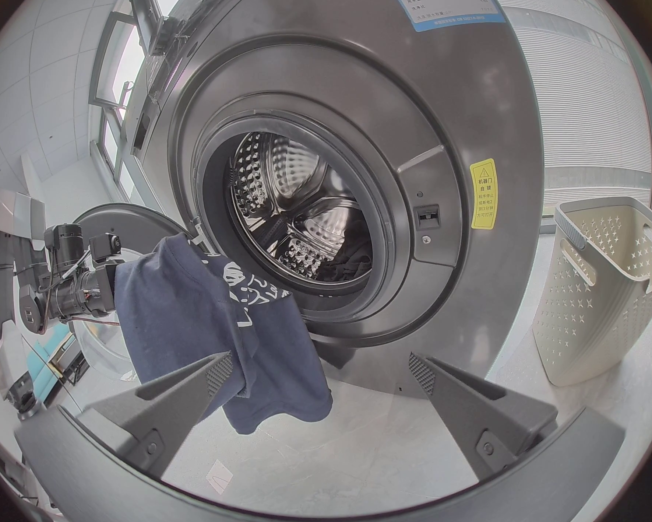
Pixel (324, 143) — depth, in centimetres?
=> Around 14.8 centimetres
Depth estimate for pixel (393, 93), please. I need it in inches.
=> Around 4.0 inches
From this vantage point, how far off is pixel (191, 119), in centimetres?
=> Around 18.0 centimetres
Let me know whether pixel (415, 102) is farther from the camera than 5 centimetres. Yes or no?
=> Yes
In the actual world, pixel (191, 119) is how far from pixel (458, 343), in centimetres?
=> Around 46.2 centimetres
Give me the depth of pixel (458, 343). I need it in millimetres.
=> Around 214 millimetres
